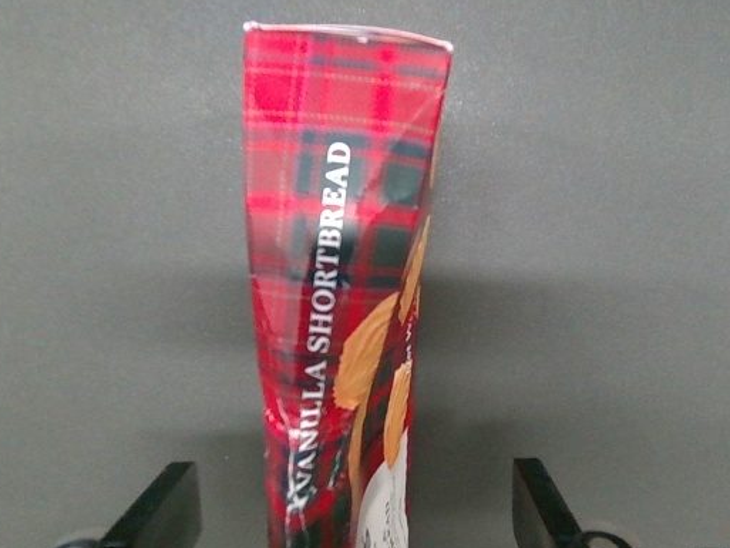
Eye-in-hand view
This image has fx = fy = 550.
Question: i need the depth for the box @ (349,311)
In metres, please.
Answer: 0.111 metres

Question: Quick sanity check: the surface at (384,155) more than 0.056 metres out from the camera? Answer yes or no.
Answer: yes

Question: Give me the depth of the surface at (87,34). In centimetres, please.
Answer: 20.8 centimetres

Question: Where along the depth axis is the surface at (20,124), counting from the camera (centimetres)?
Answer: 21.3 centimetres

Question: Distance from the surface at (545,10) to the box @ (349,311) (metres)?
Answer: 0.156 metres

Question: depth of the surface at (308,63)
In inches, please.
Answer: 4.0 inches

